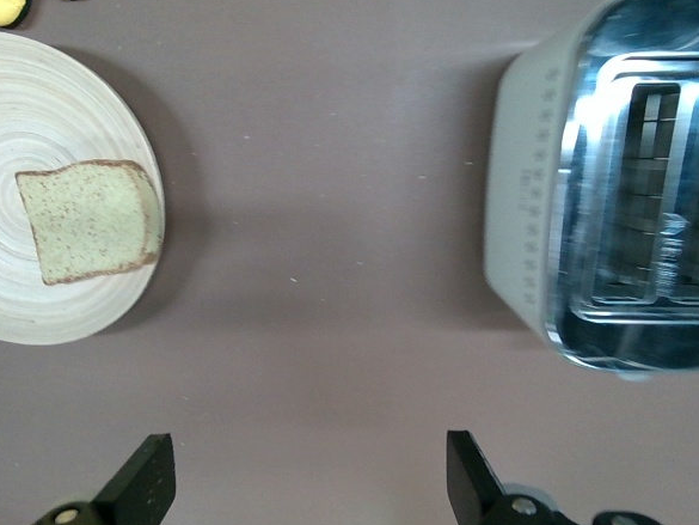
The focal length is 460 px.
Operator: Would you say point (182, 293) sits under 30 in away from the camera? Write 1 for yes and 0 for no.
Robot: 1
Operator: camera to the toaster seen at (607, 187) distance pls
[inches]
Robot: 11.7 in.
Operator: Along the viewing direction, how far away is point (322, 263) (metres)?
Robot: 0.490 m.
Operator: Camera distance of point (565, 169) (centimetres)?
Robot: 29.2 cm.
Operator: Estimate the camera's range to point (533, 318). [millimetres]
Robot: 342 mm.
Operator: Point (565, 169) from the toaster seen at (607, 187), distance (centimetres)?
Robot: 3.1 cm.
